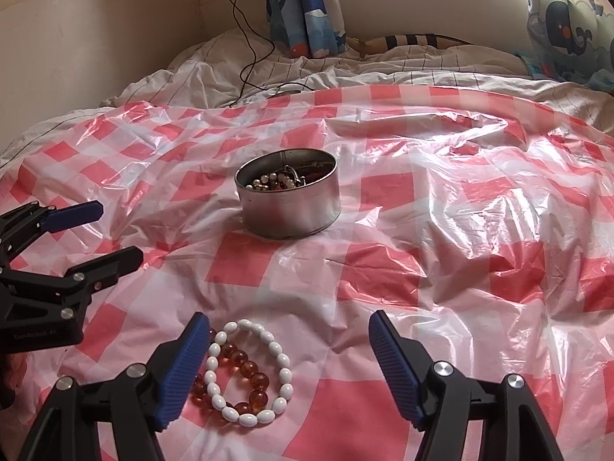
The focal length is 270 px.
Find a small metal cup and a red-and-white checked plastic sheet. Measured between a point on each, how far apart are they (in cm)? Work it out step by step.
Small metal cup: at (299, 212), depth ≈ 22.6 cm
Red-and-white checked plastic sheet: at (489, 226), depth ≈ 17.1 cm
Difference across the image ≈ 15.1 cm
Depth difference = 22.6 - 17.1 = 5.5 cm
Distance = sqrt(difference across the image^2 + depth difference^2) = sqrt(15.1^2 + 5.5^2) = 16.1 cm
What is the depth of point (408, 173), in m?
0.259
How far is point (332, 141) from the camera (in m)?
0.345
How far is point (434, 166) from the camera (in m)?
0.261
